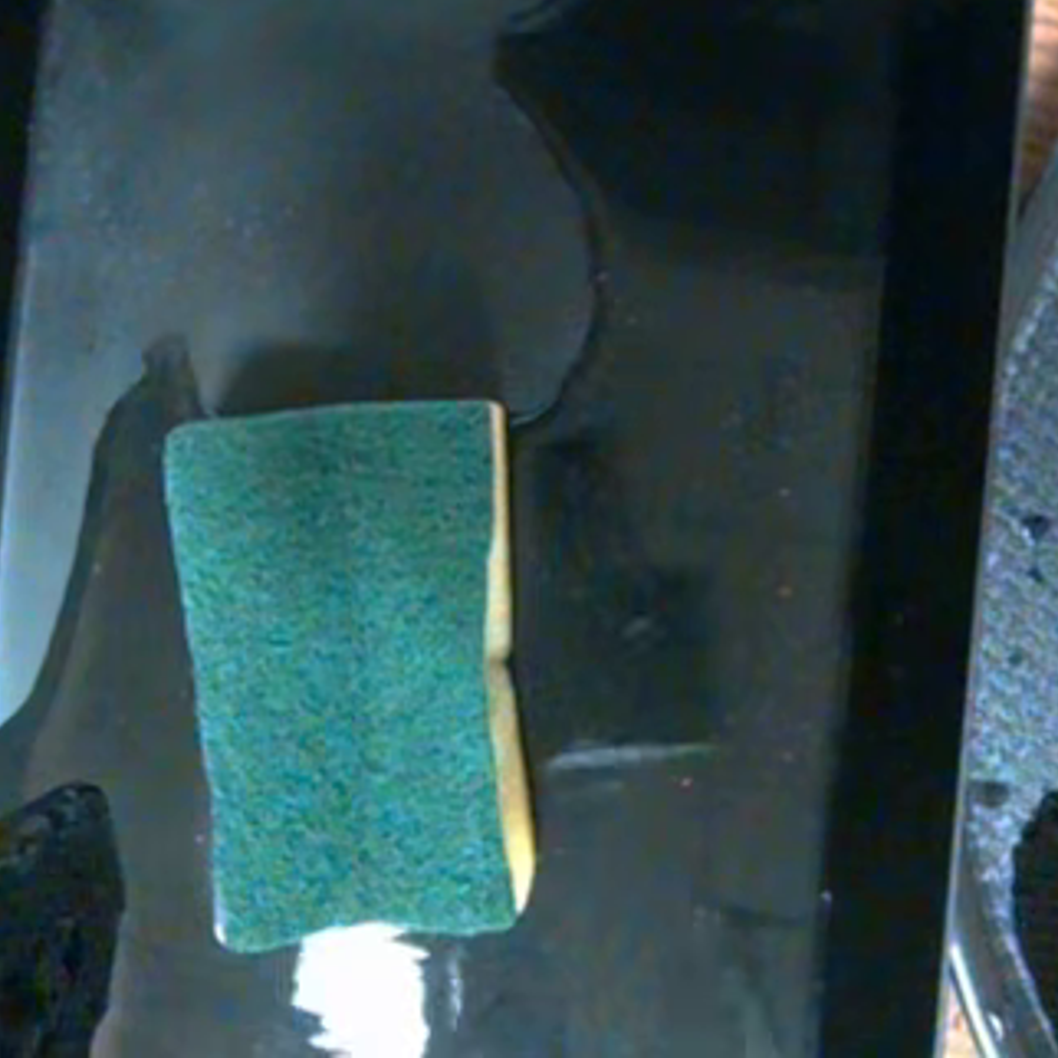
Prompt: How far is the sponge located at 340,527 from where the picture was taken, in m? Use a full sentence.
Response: The sponge located at 340,527 sits 0.18 meters from the camera.

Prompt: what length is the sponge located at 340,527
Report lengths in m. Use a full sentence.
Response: The maximum extent of the sponge located at 340,527 is roughly 0.08 meters.

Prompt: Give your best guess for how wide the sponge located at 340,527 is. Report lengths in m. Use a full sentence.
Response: The real width of the sponge located at 340,527 is roughly 0.05 meters.

